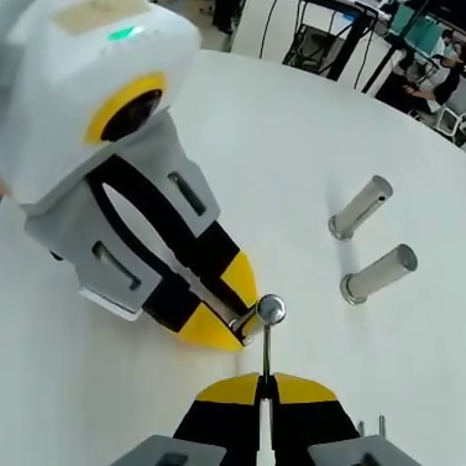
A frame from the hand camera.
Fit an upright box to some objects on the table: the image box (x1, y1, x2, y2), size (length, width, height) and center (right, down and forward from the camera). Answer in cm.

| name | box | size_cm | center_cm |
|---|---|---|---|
| silver metal cylinder | [340, 244, 418, 305] | [1.9, 1.9, 6.5] | [9.9, 2.9, 16.2] |

